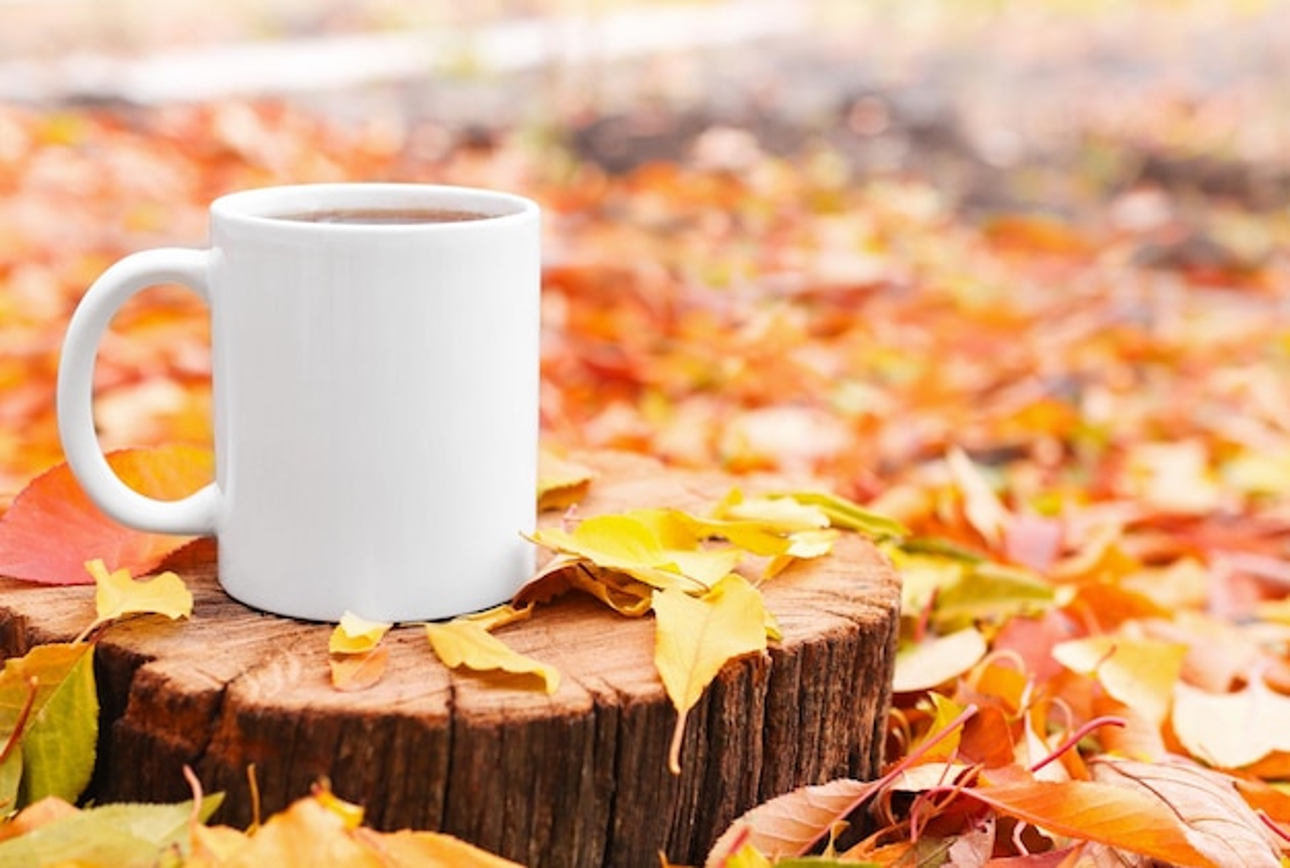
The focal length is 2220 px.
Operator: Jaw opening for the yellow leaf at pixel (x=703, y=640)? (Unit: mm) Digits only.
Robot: 27
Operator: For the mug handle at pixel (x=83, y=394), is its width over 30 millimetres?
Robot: Yes.
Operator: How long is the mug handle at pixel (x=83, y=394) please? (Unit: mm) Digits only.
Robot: 65
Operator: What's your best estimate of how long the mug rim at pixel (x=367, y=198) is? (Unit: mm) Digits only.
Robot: 83
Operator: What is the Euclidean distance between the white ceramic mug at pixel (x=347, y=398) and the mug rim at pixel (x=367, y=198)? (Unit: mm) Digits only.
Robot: 70
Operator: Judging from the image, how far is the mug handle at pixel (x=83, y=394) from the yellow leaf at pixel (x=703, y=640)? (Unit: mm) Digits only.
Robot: 164
